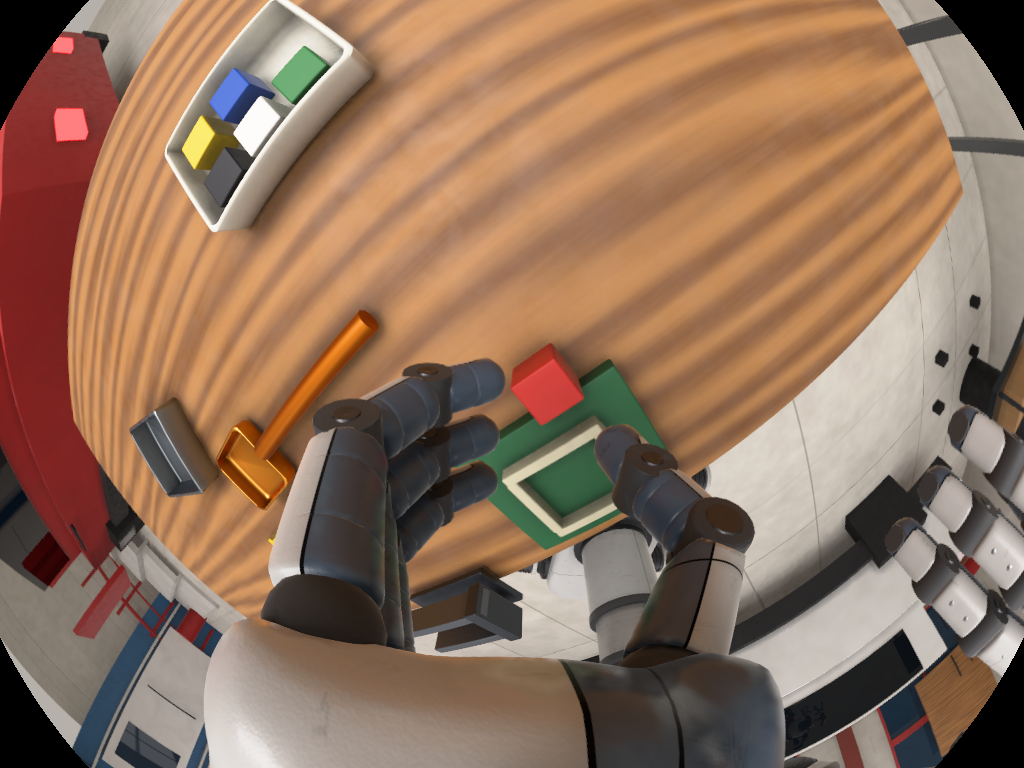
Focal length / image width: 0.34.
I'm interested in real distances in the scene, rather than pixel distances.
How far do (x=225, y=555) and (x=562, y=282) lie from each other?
0.761m

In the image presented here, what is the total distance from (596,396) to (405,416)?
194 mm

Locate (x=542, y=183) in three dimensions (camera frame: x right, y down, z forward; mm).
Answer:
(21, -140, 213)

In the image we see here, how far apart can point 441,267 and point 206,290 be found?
0.869 feet

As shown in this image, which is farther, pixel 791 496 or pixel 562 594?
pixel 791 496

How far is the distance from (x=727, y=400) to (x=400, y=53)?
405 millimetres

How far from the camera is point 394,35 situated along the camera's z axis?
0.159 m

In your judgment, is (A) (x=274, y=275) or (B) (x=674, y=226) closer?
(B) (x=674, y=226)

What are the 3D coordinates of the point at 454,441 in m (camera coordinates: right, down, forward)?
(-0.020, 0.020, 0.116)

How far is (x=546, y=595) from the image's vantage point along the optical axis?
1743mm

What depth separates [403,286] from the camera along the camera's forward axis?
24.7cm

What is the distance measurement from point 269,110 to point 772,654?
118.29 inches

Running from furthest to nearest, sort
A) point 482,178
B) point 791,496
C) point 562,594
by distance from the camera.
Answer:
point 791,496
point 562,594
point 482,178

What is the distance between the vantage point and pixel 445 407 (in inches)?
4.14

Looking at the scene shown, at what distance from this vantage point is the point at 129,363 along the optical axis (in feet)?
0.952

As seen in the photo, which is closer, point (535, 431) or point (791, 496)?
point (535, 431)

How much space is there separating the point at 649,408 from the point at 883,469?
2.788m

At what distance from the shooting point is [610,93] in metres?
0.180

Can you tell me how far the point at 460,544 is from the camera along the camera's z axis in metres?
0.360

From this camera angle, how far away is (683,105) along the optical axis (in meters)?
0.177

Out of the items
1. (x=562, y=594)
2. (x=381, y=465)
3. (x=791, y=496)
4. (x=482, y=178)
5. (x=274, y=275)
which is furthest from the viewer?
(x=791, y=496)

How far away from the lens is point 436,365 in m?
0.110

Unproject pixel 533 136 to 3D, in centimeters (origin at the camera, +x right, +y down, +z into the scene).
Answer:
(1.5, -17.4, 19.8)
